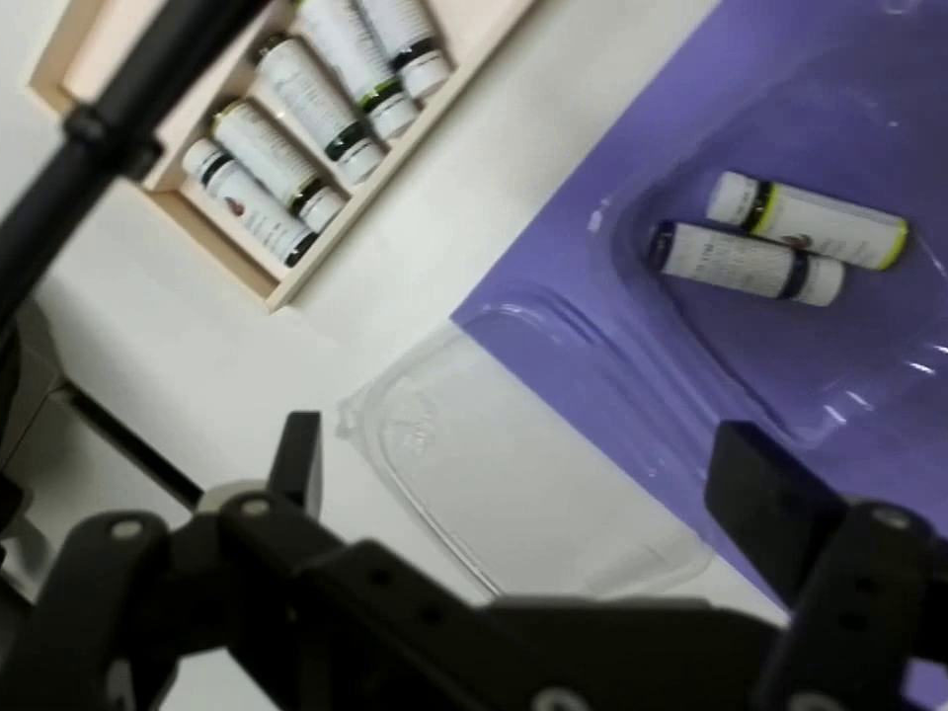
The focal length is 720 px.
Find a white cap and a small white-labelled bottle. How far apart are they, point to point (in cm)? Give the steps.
White cap: pixel (733, 196), depth ≈ 31.7 cm
Small white-labelled bottle: pixel (738, 263), depth ≈ 32.0 cm
Offset across the image ≈ 2.9 cm
Depth offset = 32.0 − 31.7 = 0.3 cm
Straight-line distance = √(offset across the image² + depth offset²) = √(2.9² + 0.3²) = 2.9 cm
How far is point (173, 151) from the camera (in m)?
0.372
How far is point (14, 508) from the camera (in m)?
0.485
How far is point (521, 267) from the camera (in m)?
0.367
